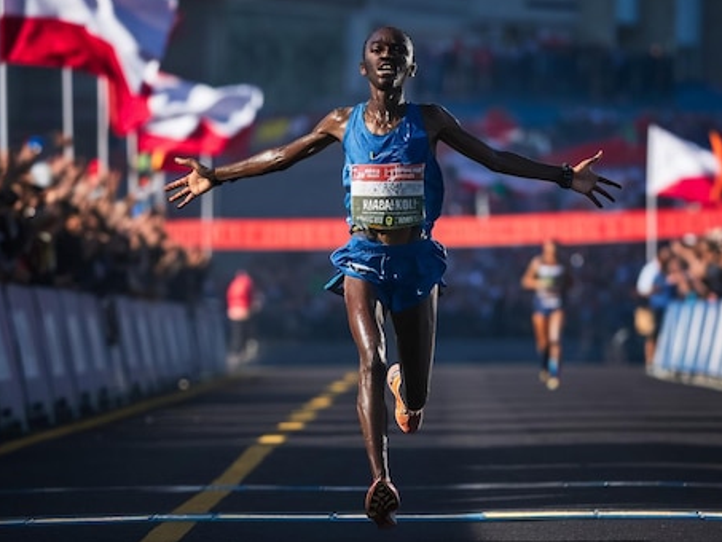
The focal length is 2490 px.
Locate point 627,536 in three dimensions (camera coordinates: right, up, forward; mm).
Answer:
(1096, -1093, 10238)

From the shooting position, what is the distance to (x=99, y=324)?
26224mm

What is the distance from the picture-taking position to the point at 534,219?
217 ft

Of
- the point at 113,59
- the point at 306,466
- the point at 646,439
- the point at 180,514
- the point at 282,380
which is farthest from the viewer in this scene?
the point at 282,380

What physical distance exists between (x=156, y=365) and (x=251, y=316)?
22.4m

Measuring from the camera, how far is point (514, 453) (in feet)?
53.7

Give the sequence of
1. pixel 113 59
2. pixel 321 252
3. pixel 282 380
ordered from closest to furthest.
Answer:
1. pixel 113 59
2. pixel 282 380
3. pixel 321 252

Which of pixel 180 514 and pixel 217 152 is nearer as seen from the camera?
pixel 180 514

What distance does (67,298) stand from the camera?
2410cm

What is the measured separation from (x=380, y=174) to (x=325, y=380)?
24551mm

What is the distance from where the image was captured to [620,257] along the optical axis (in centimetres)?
6873

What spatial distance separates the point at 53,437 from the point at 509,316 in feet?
161

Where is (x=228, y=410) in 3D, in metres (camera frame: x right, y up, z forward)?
(-1.30, -1.37, 24.39)

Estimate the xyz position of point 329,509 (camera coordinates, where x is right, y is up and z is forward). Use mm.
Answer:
(-152, -1136, 11871)

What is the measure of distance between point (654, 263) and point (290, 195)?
35321 millimetres

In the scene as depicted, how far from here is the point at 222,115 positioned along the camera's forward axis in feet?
135

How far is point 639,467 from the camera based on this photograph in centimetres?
1468

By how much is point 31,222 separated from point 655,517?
12.4m

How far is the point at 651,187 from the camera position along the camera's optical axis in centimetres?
4709

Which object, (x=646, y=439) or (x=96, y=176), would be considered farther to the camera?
(x=96, y=176)

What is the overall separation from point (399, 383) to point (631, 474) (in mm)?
2737

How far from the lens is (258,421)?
21576 millimetres

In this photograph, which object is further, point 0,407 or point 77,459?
point 0,407
